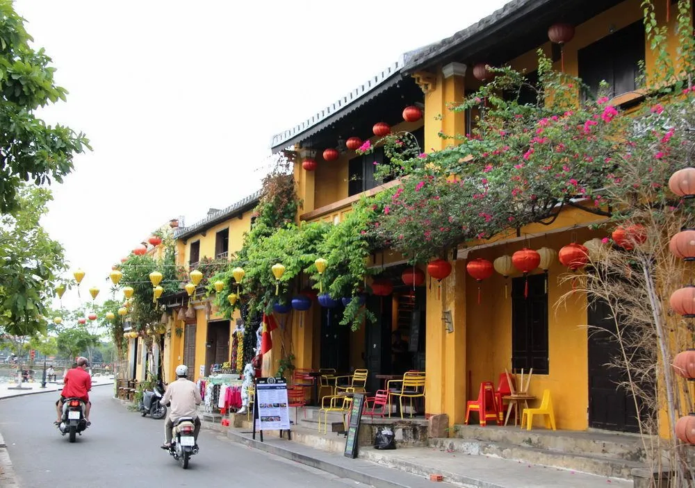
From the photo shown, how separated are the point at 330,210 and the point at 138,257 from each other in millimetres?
11854

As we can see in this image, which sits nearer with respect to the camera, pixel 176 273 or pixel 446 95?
pixel 446 95

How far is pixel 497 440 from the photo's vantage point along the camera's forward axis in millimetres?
11797

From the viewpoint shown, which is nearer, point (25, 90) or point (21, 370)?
point (25, 90)

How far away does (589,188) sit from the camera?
8602mm

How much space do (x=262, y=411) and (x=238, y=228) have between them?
32.7 feet

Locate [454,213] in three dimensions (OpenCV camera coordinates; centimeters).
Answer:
(162, -47, 1065)

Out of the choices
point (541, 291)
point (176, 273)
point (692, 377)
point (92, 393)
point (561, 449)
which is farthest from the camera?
point (92, 393)

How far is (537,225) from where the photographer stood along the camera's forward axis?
38.8 feet

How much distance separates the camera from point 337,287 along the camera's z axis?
14.0 meters

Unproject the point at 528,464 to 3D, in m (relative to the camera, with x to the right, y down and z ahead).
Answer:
(2.76, 3.37, 10.68)

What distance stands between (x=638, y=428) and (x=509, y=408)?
93.7 inches

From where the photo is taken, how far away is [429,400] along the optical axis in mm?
13211

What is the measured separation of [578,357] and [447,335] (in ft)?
7.69

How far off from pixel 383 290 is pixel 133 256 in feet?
45.4

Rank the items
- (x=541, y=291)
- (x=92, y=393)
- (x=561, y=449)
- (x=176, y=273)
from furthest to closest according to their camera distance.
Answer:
1. (x=92, y=393)
2. (x=176, y=273)
3. (x=541, y=291)
4. (x=561, y=449)

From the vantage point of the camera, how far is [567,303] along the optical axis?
1245 centimetres

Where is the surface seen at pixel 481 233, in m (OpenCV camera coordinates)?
(2.06, -0.16, 10.73)

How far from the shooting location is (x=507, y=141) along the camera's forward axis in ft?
32.3

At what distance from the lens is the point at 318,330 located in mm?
18562

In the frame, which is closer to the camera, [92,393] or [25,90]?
[25,90]

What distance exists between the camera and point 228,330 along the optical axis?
977 inches

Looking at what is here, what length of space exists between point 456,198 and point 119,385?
25.8m
